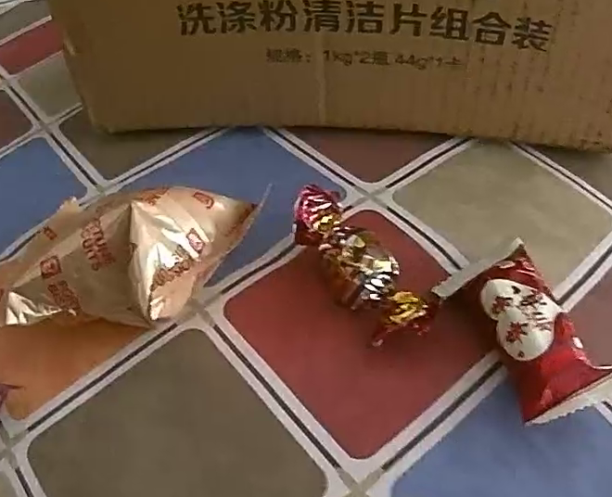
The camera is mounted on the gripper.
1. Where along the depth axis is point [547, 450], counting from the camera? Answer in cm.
14.2
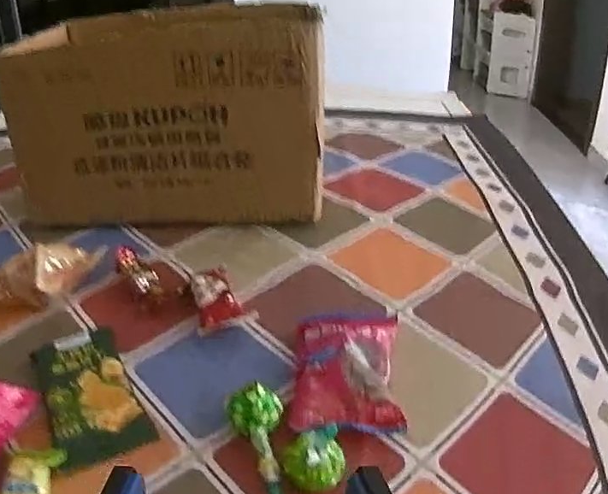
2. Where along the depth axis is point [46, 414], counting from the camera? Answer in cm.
23.9
